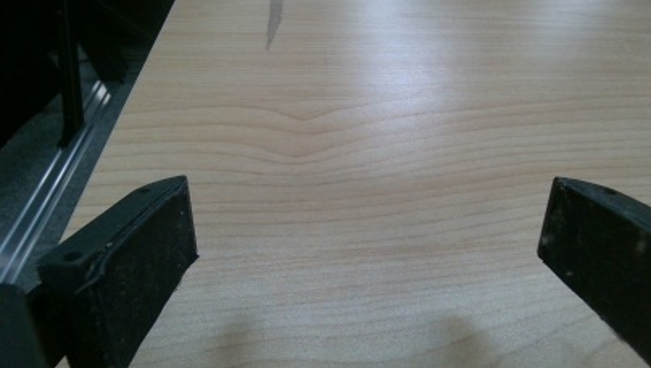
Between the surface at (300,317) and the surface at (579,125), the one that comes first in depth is the surface at (300,317).
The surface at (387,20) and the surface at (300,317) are 233 mm apart.
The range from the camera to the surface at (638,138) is 186 mm.
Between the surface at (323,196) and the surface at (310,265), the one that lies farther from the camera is the surface at (323,196).
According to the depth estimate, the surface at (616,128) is 191 mm from the camera.
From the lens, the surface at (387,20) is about 269 mm away.
